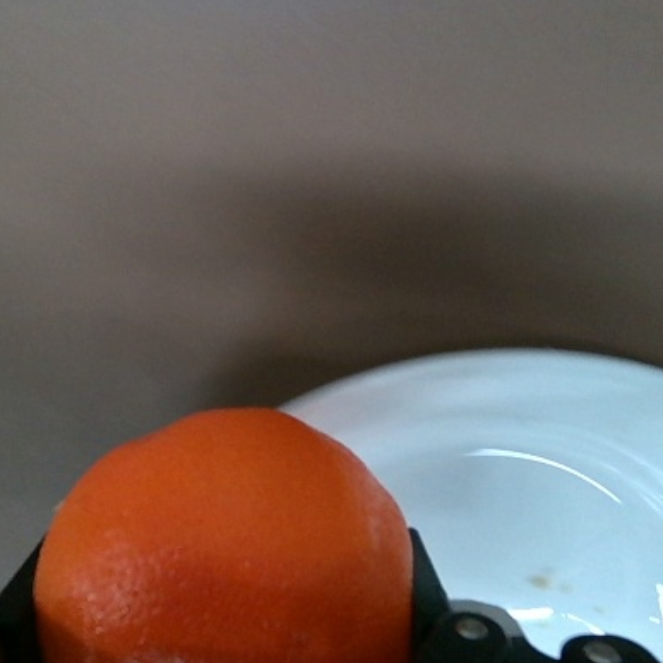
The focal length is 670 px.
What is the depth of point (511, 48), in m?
0.167
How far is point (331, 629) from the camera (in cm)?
11.0
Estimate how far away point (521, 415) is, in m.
0.197
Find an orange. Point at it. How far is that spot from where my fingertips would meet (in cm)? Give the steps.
Where the fingertips would meet: pixel (232, 554), depth ~ 16.4 cm
Orange: pixel (225, 566), depth ~ 11.2 cm
Forward = object depth - fingertip depth = 11.2 - 16.4 = -5.2 cm
Right of the fingertips ~ 0.2 cm
Down from the fingertips ~ -1.8 cm
Straight-line distance = sqrt(forward**2 + right**2 + down**2) = sqrt((-5.2)**2 + 0.2**2 + (-1.8)**2) = 5.5 cm
